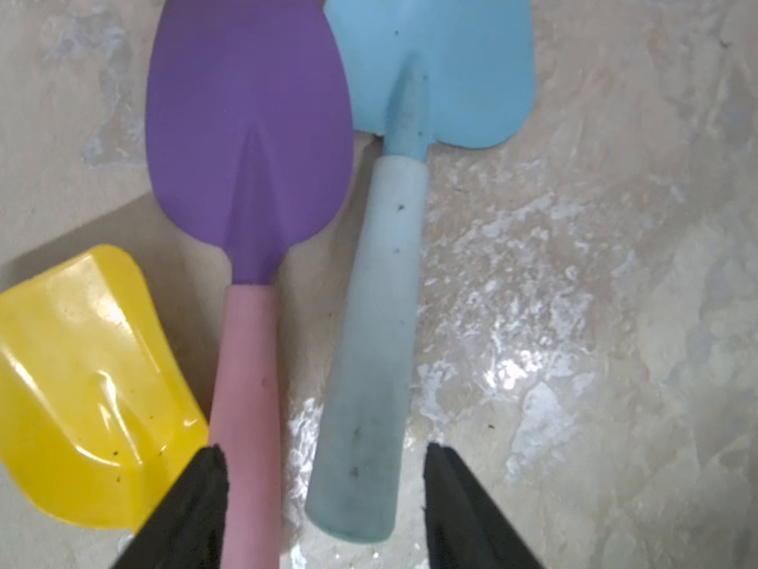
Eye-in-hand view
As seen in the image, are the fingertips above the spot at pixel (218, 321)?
No.
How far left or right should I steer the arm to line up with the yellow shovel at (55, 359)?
From here, 9.3 cm to the left.
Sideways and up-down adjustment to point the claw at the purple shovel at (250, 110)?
2.6 cm to the left and 5.4 cm up, roughly.
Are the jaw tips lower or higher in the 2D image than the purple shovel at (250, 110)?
The jaw tips are lower in the 2D image.
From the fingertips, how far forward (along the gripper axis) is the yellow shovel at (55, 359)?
5.2 cm forward.
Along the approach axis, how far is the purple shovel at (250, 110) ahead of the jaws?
Looks like 8.8 cm.
